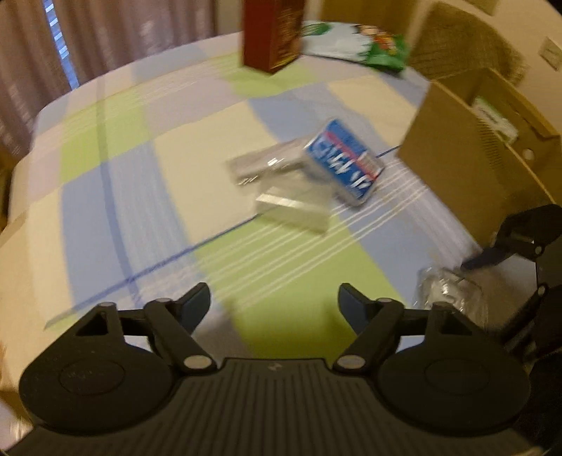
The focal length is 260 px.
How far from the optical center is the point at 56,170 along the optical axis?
267 millimetres

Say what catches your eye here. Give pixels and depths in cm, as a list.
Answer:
- cardboard box (467, 146): 21.7 cm
- dark red carton (272, 35): 32.3 cm
- green-and-white snack bag (354, 44): 41.4 cm

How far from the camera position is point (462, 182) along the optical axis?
246mm

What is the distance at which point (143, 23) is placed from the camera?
86.7cm

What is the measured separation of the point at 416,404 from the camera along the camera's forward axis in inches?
1.64

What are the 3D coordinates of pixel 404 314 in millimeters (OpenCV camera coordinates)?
(47, 33, 83)

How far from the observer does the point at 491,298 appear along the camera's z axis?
22.4cm

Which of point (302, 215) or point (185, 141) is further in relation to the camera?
point (185, 141)

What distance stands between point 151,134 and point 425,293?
0.377 metres

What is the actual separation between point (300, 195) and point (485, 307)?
256mm

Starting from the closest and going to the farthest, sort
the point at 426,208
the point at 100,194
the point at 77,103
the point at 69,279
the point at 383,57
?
the point at 69,279, the point at 100,194, the point at 426,208, the point at 77,103, the point at 383,57

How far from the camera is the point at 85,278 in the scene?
0.210 m

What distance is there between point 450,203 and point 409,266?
112 mm

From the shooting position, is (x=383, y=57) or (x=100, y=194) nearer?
(x=100, y=194)

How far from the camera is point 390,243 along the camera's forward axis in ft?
0.838

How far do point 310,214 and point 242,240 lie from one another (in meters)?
0.071

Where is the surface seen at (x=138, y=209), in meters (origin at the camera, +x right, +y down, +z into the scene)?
(-0.146, -0.015, 0.252)

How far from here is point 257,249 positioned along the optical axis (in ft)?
0.798
